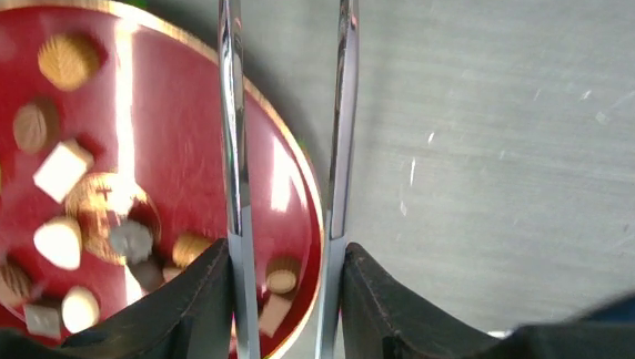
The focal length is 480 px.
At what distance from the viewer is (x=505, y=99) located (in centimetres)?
28.1

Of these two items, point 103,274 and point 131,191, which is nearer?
point 131,191

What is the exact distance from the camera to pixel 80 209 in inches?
13.02

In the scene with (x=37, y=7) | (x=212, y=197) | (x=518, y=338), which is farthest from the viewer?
(x=212, y=197)

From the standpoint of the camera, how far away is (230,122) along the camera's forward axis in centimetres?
11.5

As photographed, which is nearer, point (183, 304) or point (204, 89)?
point (183, 304)

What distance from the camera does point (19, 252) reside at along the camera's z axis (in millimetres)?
350

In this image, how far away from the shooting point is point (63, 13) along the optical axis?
0.882 feet

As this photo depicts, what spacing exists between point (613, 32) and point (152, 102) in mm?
263

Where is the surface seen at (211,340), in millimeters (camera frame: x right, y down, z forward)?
(-23, 34, 100)

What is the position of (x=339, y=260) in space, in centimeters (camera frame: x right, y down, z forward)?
(0.6, 2.1, 12.6)

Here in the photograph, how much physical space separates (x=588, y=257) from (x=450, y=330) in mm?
290

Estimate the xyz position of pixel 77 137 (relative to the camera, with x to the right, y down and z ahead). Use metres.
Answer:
(-0.158, -0.027, 0.307)

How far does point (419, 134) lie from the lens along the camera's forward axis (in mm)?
294

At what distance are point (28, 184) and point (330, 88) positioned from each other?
221mm

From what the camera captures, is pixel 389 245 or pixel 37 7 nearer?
pixel 37 7

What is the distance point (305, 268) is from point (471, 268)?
0.371 ft

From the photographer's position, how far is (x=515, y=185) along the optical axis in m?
0.30

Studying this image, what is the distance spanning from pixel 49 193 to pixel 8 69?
0.268 feet

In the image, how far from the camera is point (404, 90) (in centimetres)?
28.3

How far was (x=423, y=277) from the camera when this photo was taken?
337 mm

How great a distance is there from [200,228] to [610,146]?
0.859 feet

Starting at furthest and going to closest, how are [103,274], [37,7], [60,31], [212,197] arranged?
[103,274] > [212,197] > [60,31] > [37,7]
